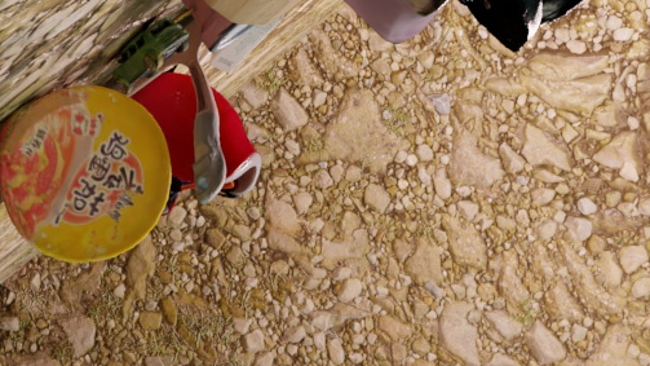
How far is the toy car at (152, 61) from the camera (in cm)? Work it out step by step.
Edges: (111, 86), (179, 22)
Real size ~ 8.1 cm
Apparent size = sqrt((179 - 111)**2 + (86 - 22)**2) = 93 px
Focal length ~ 1190 px
Distance = focal length * real size / apparent size = 1190 * 8.1 / 93 = 103.6 cm
